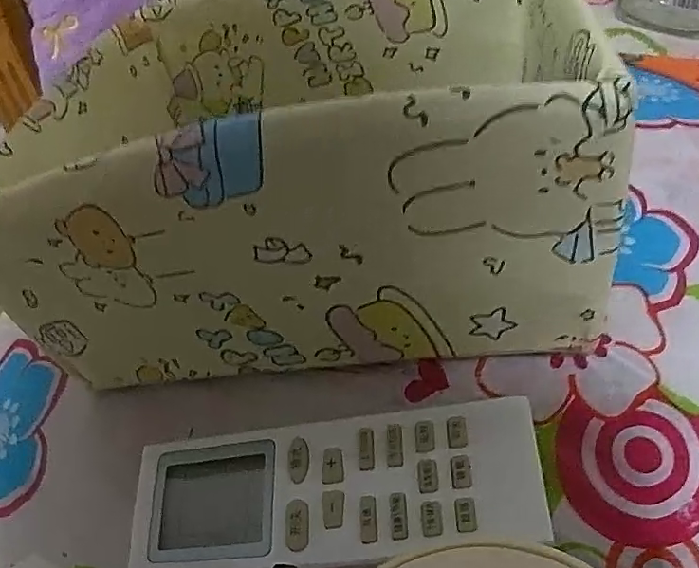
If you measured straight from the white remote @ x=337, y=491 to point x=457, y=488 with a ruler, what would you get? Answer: Roughly 32 mm
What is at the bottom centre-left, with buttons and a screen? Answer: It is a white remote control.
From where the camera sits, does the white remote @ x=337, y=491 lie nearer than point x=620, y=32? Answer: Yep
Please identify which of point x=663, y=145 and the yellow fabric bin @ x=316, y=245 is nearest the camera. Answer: The yellow fabric bin @ x=316, y=245
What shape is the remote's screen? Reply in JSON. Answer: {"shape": "rectangular"}
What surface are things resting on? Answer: They are resting on a white cloth with a colourful floral pattern.
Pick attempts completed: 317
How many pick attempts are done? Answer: 317 pick attempts have been completed.
